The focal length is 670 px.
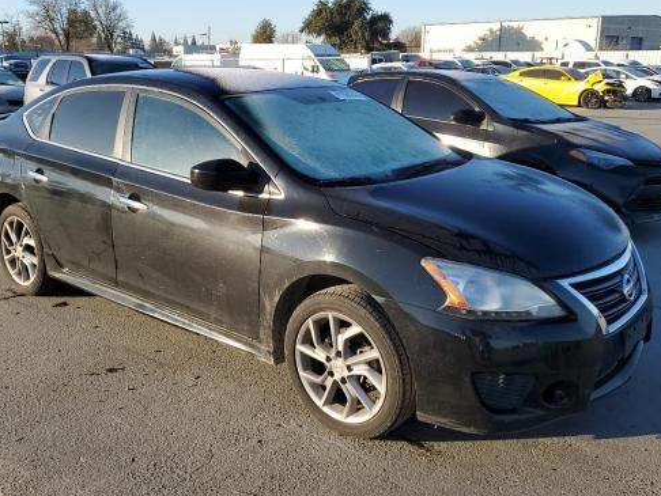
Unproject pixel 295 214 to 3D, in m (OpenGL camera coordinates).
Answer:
(-0.17, 0.16, -3.18)

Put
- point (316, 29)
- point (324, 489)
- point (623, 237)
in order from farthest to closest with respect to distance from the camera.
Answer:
point (316, 29) → point (623, 237) → point (324, 489)

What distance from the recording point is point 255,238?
3.30 metres

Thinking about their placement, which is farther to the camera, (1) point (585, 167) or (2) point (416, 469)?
(1) point (585, 167)

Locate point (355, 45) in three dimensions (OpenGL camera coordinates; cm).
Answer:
(281, 2283, -7477)

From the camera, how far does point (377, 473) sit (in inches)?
114

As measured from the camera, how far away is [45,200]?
4412 mm

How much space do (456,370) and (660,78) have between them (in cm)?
3200

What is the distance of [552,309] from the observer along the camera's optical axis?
2.79m

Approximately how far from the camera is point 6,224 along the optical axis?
16.0 feet

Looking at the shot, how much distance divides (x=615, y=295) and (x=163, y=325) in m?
2.75

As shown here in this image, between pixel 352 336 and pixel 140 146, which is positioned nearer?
pixel 352 336

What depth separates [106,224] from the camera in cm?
400

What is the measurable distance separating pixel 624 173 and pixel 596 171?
258 mm

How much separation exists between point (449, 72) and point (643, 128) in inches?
463

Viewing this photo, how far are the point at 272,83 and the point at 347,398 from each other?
2068mm

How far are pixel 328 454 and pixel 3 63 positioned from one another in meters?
40.9

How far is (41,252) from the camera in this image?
459 centimetres

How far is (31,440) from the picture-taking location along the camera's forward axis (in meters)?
3.05

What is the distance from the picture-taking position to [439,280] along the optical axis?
2804 mm

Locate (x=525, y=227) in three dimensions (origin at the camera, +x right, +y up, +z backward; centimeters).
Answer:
(88, 9, -307)

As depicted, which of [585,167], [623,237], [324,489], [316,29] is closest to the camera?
[324,489]
